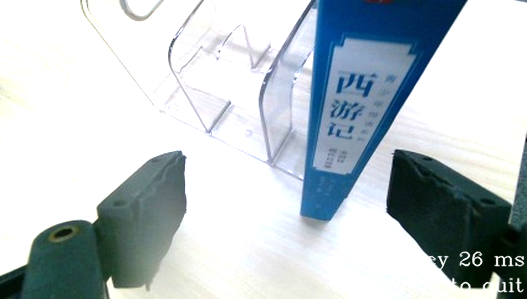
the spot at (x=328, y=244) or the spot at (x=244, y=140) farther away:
The spot at (x=244, y=140)
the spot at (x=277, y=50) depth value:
34.3 centimeters
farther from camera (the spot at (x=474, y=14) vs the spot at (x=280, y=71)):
The spot at (x=474, y=14)
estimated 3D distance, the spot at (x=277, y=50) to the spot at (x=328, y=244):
23.7 centimeters
